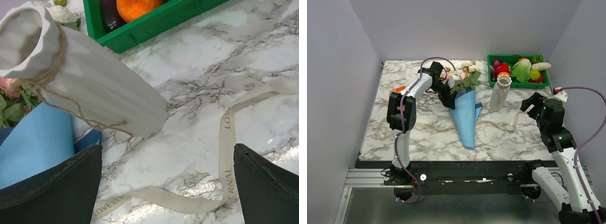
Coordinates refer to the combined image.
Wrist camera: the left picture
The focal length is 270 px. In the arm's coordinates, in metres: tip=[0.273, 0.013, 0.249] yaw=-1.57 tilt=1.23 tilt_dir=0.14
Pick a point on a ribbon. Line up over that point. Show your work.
Ribbon: at (284, 86)
Spot straight below the gripper: (237, 182)
Gap right in the picture ≈ 0.076 m
Gap up in the picture ≈ 0.126 m
Picture right, in the arm's axes = (cos(yaw), sin(yaw)) = (cos(-1.57), sin(-1.57)) = (0.001, -1.000)
Picture up, in the arm's axes = (-sin(yaw), cos(yaw)) = (1.000, 0.001)
Move = gap right × picture right + gap up × picture up = 0.076 × (0.001, -1.000) + 0.126 × (1.000, 0.001) = (0.126, -0.076) m
New position = tip + move = (0.273, 0.013) + (0.126, -0.076) = (0.399, -0.063) m
Length of the move = √(0.126² + (-0.076)²) = 0.147 m
Lined up to begin with (within 0.02 m)? 0.147 ≥ 0.02, so no
